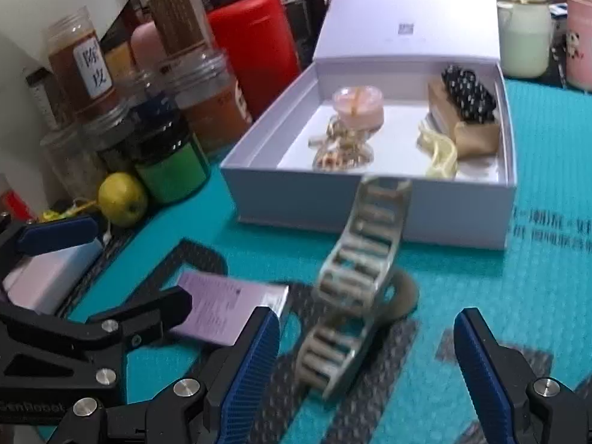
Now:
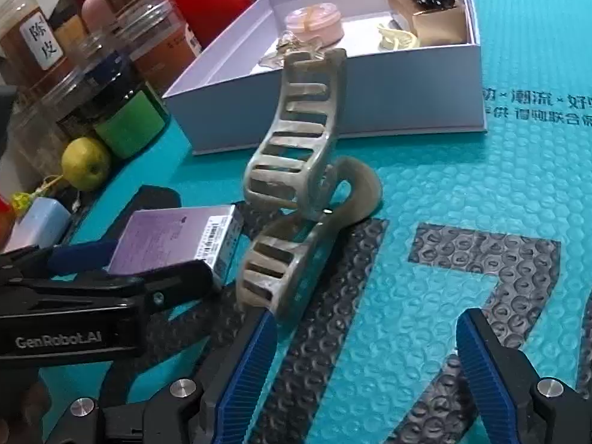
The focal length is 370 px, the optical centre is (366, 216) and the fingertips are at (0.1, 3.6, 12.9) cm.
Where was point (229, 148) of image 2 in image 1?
[274, 222]
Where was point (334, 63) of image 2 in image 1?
[403, 197]
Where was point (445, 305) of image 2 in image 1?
[461, 396]
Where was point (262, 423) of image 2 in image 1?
out of view
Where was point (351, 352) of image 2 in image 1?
[386, 426]
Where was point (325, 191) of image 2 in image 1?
[380, 300]
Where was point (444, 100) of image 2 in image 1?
[477, 223]
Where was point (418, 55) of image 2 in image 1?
[463, 186]
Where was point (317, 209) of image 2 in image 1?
[374, 314]
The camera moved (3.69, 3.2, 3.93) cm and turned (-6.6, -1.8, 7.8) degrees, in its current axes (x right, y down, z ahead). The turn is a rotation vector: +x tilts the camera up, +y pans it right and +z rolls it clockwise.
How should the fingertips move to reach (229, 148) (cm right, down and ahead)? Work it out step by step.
Same point in image 1: (274, 222)
Lens distortion: too large to triangulate
Depth ≈ 26.0 cm
Right of the camera ≈ -10.2 cm
Down from the camera ≈ -5.1 cm
From the fingertips = (right, down, depth) − fingertips = (-10.2, -5.1, 26.0) − (0.1, 3.6, 12.9) = (-10.3, -8.7, 13.1) cm
Would the fingertips close on that exact spot? no
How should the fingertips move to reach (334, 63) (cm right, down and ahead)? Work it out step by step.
Same point in image 1: (403, 197)
Lens distortion: too large to triangulate
Depth ≈ 15.1 cm
Right of the camera ≈ -1.4 cm
Down from the camera ≈ -6.7 cm
From the fingertips = (right, down, depth) − fingertips = (-1.4, -6.7, 15.1) − (0.1, 3.6, 12.9) = (-1.5, -10.3, 2.2) cm
Would the fingertips close on that exact spot? no
